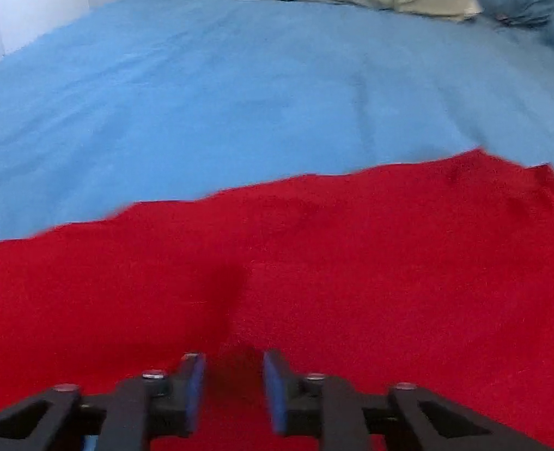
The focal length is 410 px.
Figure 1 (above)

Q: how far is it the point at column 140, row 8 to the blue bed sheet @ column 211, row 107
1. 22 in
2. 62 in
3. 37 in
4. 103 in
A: 1. 22 in
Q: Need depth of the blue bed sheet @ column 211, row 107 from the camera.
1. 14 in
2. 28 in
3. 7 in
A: 1. 14 in
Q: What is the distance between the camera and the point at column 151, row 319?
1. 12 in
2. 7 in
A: 2. 7 in
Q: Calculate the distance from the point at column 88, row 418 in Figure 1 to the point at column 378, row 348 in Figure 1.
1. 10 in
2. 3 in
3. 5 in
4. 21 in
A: 3. 5 in
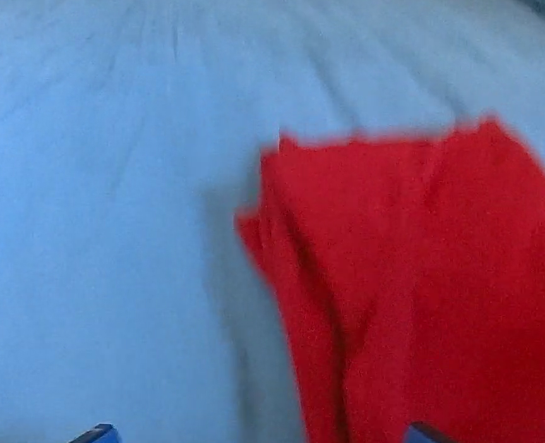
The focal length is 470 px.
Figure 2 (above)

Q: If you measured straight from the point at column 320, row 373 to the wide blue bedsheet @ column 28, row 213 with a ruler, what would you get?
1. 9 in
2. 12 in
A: 1. 9 in
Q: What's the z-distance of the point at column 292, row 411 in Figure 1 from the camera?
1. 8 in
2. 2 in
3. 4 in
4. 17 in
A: 3. 4 in
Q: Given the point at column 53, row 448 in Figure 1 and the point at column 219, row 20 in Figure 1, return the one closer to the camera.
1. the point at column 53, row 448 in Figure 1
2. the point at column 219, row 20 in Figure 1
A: 1. the point at column 53, row 448 in Figure 1
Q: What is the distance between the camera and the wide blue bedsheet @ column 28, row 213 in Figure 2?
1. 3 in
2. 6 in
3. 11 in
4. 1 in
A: 3. 11 in
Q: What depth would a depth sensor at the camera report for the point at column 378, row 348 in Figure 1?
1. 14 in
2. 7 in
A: 2. 7 in
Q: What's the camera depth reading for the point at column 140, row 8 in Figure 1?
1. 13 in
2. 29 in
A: 2. 29 in
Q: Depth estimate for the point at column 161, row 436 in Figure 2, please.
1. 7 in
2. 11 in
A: 1. 7 in
